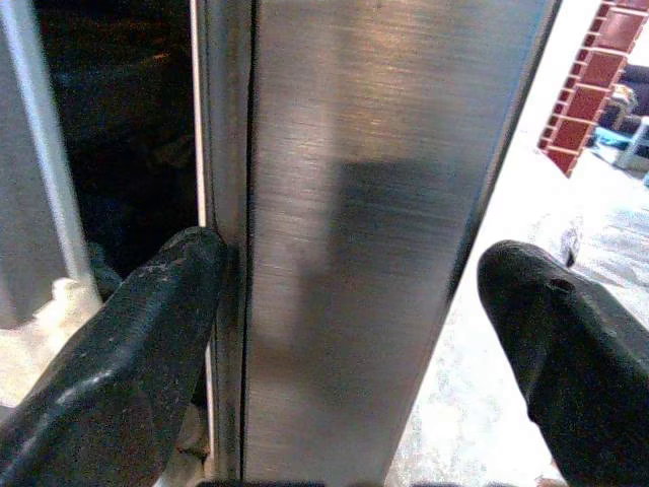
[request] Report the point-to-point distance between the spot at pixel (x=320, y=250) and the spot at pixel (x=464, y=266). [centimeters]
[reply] Around 3.6 centimetres
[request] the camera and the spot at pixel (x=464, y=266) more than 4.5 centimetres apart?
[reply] Yes
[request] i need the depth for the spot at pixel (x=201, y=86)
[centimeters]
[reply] Around 8.4 centimetres
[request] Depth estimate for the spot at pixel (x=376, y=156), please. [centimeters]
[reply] Around 8.7 centimetres
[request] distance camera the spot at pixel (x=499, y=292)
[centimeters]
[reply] Around 9.0 centimetres
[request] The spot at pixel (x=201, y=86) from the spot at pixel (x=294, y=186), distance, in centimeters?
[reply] Around 2.8 centimetres
